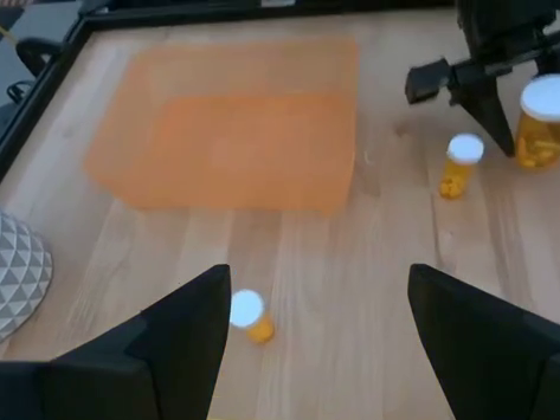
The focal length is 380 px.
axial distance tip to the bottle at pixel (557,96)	8.0 inches
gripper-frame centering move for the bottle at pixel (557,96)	Right: 7.6 inches and up: 1.7 inches
